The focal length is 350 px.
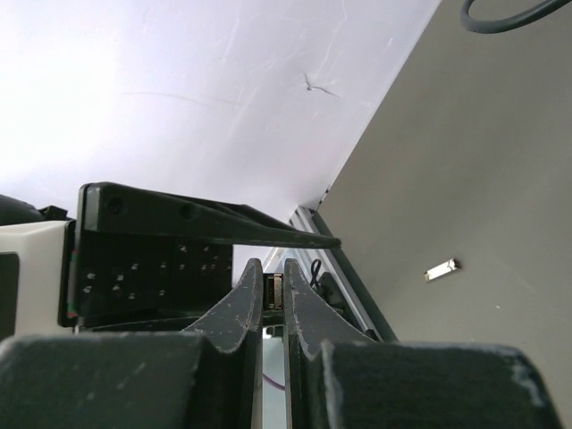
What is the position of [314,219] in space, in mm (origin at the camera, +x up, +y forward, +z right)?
(-4, 790, 64)

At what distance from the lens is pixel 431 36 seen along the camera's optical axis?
0.59 metres

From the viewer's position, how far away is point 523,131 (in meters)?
0.42

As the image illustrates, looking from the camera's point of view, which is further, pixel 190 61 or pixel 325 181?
pixel 325 181

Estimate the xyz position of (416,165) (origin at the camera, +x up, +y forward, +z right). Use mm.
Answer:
(82, 555, 208)

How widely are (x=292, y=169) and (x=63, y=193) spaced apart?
0.47m

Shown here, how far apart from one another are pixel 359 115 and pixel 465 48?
26.0 cm

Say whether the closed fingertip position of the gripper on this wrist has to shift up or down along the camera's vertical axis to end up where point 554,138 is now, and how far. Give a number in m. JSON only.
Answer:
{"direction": "up", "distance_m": 0.108}

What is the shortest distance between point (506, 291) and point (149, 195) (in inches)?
15.98

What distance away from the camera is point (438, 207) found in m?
0.50

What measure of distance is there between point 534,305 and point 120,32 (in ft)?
2.23

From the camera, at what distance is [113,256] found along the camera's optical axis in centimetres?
16.7

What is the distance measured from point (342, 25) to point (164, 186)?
1.530 feet

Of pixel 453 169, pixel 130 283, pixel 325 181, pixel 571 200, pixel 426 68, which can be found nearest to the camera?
pixel 130 283

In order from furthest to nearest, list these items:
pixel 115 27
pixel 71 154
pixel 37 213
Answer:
pixel 71 154, pixel 115 27, pixel 37 213

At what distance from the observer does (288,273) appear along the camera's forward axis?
12.7cm

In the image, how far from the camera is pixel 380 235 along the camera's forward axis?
59.3cm

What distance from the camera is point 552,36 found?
414mm

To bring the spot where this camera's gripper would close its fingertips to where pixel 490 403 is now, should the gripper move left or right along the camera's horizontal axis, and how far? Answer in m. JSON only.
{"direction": "right", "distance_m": 0.022}

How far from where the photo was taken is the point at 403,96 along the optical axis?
24.24 inches

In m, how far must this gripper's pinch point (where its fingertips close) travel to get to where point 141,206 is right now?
0.07

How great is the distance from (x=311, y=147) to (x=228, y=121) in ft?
0.63

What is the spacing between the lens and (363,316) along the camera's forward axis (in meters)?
0.58

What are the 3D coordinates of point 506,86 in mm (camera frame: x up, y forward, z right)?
(171, 452, 288)

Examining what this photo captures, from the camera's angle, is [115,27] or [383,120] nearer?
[115,27]

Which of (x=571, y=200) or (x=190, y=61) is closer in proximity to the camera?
(x=571, y=200)

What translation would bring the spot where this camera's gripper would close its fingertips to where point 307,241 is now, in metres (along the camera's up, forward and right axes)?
(0.007, 0.037, 0.015)
